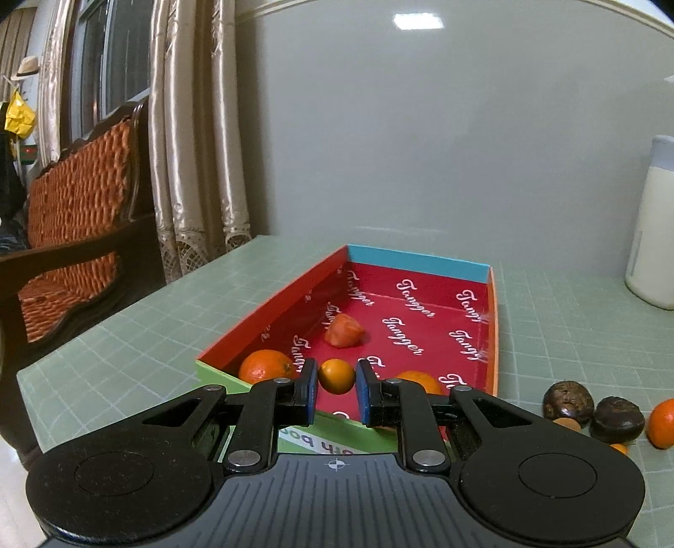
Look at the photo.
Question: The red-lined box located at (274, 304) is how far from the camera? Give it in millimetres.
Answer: 242mm

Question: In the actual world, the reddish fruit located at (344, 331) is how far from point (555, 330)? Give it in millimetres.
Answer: 230mm

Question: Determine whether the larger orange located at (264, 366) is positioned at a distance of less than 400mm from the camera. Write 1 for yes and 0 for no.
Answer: 1

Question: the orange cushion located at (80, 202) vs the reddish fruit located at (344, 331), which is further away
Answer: the orange cushion

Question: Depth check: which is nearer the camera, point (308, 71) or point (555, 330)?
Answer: point (555, 330)

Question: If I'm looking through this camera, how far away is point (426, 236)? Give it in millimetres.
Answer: 550mm

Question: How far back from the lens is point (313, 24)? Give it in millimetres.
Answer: 461mm

